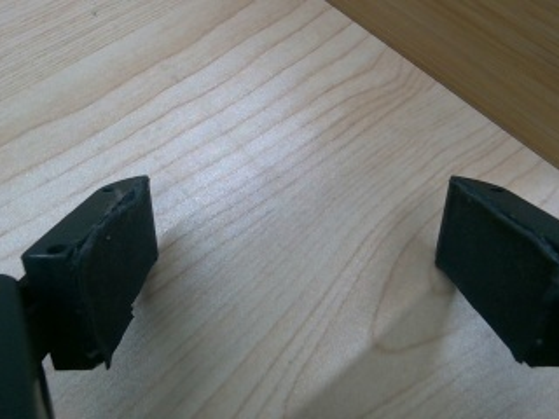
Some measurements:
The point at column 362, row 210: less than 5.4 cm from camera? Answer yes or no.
No.
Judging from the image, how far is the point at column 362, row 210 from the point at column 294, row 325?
The distance is about 3.7 cm.
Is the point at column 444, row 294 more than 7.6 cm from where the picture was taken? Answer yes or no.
Yes.
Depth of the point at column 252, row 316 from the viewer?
Close to 9.5 cm.
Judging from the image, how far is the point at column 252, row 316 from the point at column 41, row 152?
I'd say 8.1 cm.
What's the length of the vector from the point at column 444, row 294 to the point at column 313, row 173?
4.8 cm
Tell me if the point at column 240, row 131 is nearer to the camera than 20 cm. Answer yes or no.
Yes.
